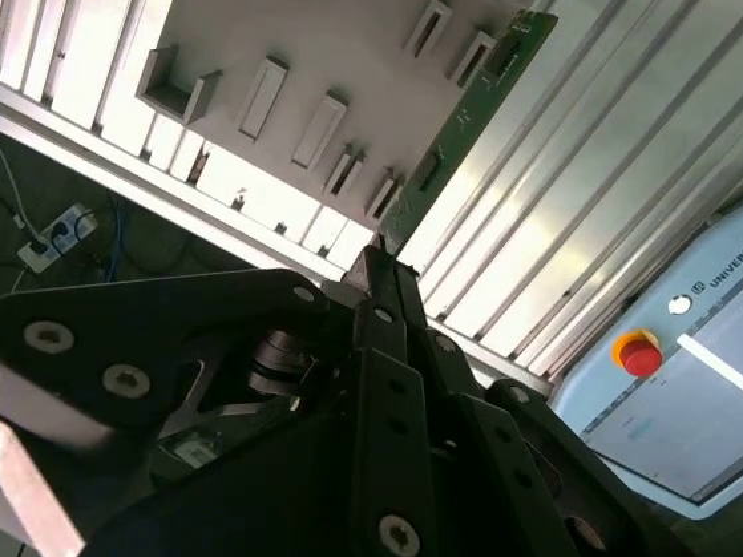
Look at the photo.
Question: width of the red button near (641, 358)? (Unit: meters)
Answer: ~0.031 meters

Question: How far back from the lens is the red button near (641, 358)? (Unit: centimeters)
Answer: ~41.5 centimeters

